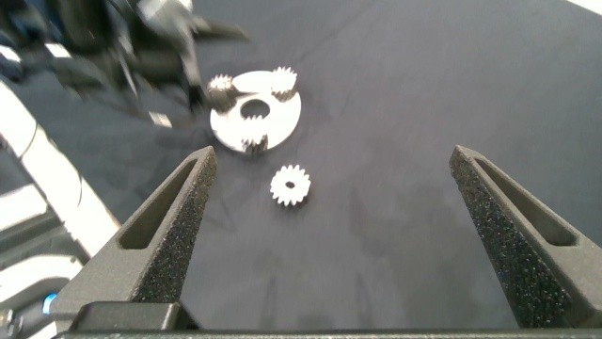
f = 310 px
Wider than 3.6 inches? I mean the smaller gear located at x=292, y=183. Answer yes or no. Answer: no
What's the depth of the smaller gear located at x=292, y=183 in this frame (inches)? Reply in plain English. Answer: From the lens, the smaller gear located at x=292, y=183 is about 16.5 inches away.
